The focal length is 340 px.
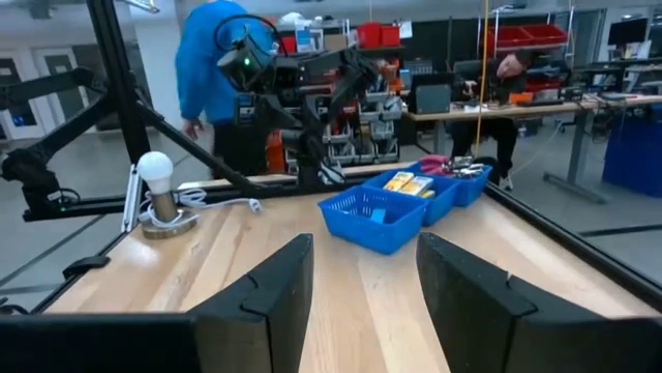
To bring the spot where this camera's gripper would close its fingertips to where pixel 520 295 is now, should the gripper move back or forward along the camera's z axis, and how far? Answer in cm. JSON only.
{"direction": "back", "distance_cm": 4.5}

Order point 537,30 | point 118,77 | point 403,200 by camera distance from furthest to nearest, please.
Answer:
point 537,30 → point 118,77 → point 403,200

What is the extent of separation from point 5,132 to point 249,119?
5570 mm

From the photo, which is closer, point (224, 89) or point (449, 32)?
point (224, 89)

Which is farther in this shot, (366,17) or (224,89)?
(366,17)

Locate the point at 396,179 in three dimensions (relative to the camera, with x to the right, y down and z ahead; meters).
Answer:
(0.127, -0.016, 0.664)

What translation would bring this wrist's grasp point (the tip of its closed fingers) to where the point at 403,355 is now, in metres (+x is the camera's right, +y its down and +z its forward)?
(0.059, 0.146, 0.215)

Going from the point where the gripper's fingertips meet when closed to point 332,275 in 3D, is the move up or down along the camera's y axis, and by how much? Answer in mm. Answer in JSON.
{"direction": "down", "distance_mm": 103}

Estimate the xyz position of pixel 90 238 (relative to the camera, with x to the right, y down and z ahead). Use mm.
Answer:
(-2006, 423, 2724)

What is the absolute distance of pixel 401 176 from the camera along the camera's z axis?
2.202 ft

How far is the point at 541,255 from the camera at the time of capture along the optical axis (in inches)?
18.44

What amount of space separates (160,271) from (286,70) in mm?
388

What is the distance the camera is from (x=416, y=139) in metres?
3.889

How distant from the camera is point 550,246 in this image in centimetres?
48.9

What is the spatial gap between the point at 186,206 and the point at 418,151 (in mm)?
3294

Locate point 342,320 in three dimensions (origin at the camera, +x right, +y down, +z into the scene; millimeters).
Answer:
(11, 151, 377)

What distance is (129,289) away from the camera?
46.7 cm

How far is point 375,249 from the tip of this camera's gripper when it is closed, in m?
0.413

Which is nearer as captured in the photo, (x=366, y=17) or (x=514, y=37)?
(x=514, y=37)

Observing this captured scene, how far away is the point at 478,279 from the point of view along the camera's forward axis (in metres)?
0.072

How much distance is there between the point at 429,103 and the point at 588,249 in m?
2.060

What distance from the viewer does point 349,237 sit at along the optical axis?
546mm

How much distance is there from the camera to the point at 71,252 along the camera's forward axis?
2519 millimetres

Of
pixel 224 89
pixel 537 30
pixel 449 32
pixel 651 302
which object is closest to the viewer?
pixel 651 302

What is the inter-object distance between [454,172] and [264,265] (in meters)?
0.632

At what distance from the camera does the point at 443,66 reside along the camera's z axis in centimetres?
475.0
